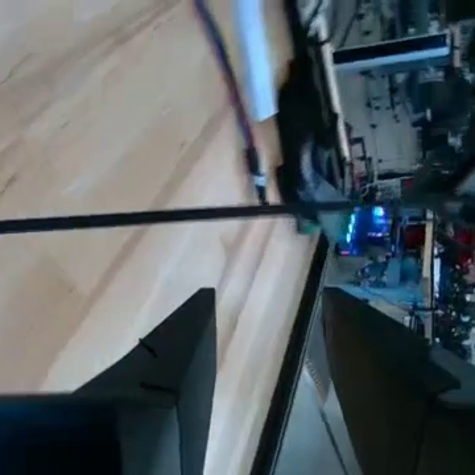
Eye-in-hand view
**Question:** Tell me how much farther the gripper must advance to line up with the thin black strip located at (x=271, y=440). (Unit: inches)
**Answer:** 10.9 inches

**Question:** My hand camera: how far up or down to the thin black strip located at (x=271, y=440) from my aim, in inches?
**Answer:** down by 13.0 inches

